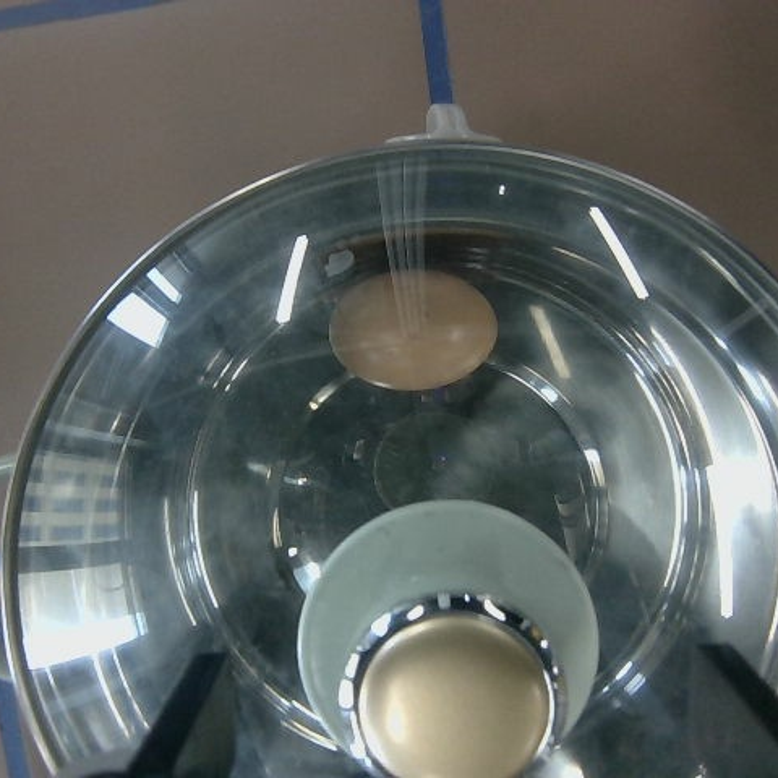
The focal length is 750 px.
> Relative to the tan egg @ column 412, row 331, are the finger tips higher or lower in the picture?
lower
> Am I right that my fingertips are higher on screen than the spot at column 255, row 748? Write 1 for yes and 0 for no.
1
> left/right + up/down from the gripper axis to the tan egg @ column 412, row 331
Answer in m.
0.008 meters left, 0.069 meters up
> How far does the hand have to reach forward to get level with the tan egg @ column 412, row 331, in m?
about 0.103 meters
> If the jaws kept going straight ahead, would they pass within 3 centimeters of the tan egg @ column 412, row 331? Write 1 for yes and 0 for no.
0
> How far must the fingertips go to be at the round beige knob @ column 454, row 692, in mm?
about 17 millimeters
